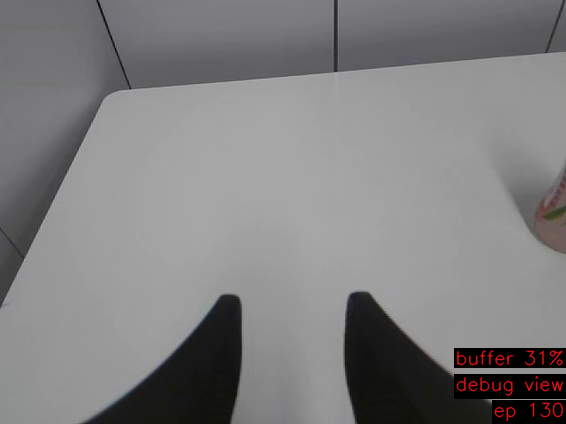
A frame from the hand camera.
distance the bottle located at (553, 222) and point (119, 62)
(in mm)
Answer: They're about 742 mm apart.
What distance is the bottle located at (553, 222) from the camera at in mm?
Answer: It's 433 mm away.
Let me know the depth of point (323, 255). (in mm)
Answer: The camera is 457 mm from point (323, 255).
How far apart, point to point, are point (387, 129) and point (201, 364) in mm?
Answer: It comes to 564 mm.
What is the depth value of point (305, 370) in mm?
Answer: Looks like 370 mm.
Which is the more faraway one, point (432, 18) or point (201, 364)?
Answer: Point (432, 18) lies farther out.
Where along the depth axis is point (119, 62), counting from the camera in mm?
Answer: That's 818 mm.
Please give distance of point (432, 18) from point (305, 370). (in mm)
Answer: I get 655 mm.
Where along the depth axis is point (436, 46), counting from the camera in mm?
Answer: That's 802 mm.
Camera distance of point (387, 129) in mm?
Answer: I'd say 608 mm.
